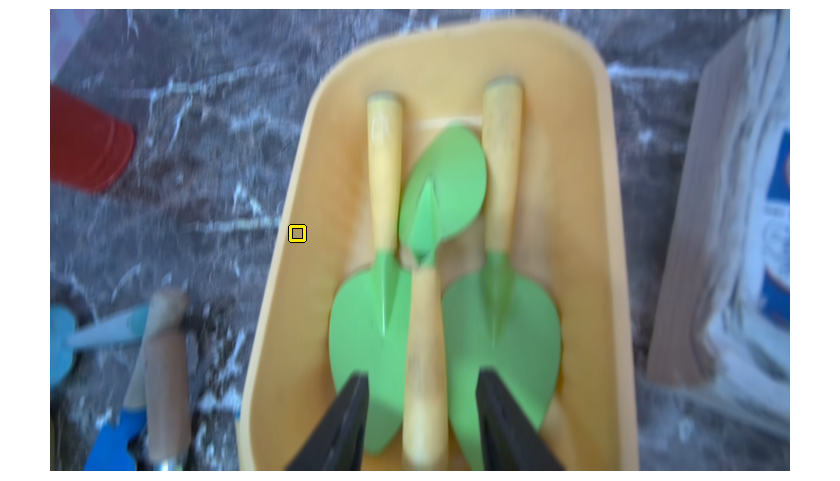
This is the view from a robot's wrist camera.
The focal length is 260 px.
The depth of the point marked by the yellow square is 151 mm.
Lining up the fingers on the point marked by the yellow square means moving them 71 mm left and 24 mm up.
